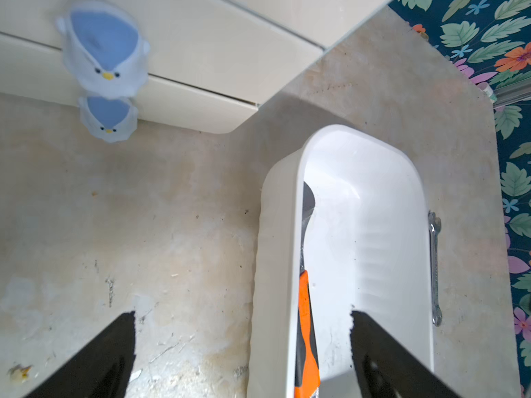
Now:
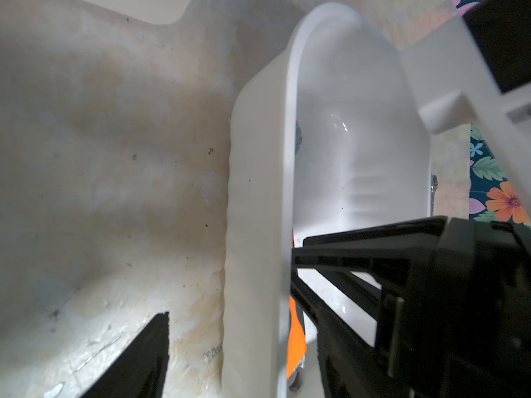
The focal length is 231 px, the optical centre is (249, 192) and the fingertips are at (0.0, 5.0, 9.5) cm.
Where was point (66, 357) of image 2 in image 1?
[145, 351]
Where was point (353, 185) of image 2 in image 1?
[363, 239]
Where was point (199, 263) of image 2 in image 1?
[234, 295]
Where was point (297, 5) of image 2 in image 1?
[313, 103]
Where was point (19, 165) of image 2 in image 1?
[135, 222]
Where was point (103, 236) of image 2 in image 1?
[174, 269]
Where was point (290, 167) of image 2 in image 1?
[299, 232]
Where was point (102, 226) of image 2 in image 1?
[174, 262]
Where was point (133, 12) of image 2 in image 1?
[203, 129]
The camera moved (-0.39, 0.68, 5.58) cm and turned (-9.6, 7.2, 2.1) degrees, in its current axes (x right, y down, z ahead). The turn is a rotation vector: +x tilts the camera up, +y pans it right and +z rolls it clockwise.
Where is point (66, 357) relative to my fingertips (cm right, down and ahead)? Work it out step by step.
Same point in image 1: (145, 351)
Lens distortion: small
Without the rotation = (145, 351) rotated by (9.6, -7.2, -2.1) degrees = (125, 311)
Parallax in x = 125 - 66 = 59 px
Pixels from centre = 125 - 249 = -124 px
Depth = (focal length * move right - pixels from centre * move ahead) / parallax = (231 * (-0.39) - (-124) * 5.58) / 59 = (-90.09 - (-691.92)) / 59 = 601.83 / 59 = 10.2 cm
Right of the camera ~ -8.1 cm
Down from the camera ~ 6.9 cm
Offset = (right, down, depth) - fingertips = (-8.1, 6.9, 10.2) - (0.0, 5.0, 9.5) = (-8.1, 1.9, 0.7) cm
Is that point where the fingertips would close? no
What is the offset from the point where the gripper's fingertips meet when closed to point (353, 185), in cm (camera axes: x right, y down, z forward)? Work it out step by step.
Same point in image 1: (363, 239)
Lens distortion: small
Without the rotation = (363, 239) rotated by (9.6, -7.2, -2.1) degrees = (328, 195)
Parallax in x = 328 - 353 = -25 px
Pixels from centre = 328 - 249 = 79 px
Depth = (focal length * move right - pixels from centre * move ahead) / parallax = (231 * (-0.39) - 79 * 5.58) / (-25) = (-90.09 - 440.82) / (-25) = -530.91 / (-25) = 21.2 cm
Right of the camera = (x - centre x) * depth / focal length = (353 - 249) * 21.2 / 231 = 9.5 cm
Down from the camera = (y - centre y) * depth / focal length = (185 - 192) * 21.2 / 231 = -0.6 cm
Offset = (right, down, depth) - fingertips = (9.5, -0.6, 21.2) - (0.0, 5.0, 9.5) = (9.5, -5.6, 11.7) cm
Is that point where the fingertips would close? no
